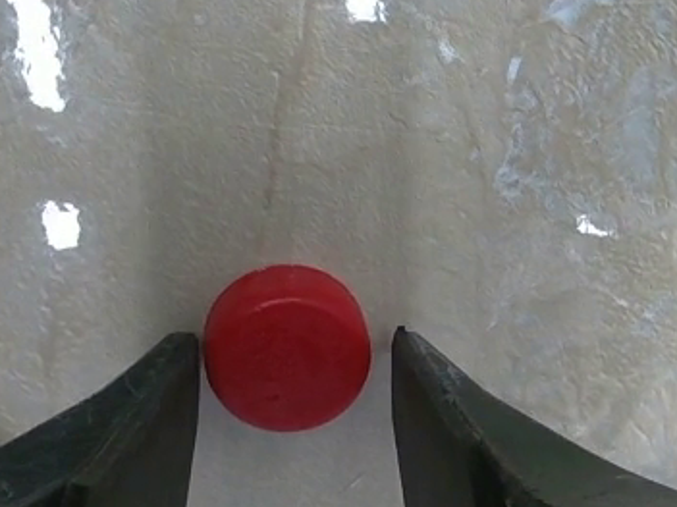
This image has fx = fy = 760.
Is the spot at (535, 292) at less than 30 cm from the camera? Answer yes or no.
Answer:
Yes.
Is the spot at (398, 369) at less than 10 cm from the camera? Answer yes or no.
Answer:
No.
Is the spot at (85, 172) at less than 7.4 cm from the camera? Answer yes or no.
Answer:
No.
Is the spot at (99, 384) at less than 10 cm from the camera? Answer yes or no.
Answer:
No.
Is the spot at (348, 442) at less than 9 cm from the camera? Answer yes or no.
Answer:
No.
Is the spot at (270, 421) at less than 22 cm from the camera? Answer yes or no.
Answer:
Yes.
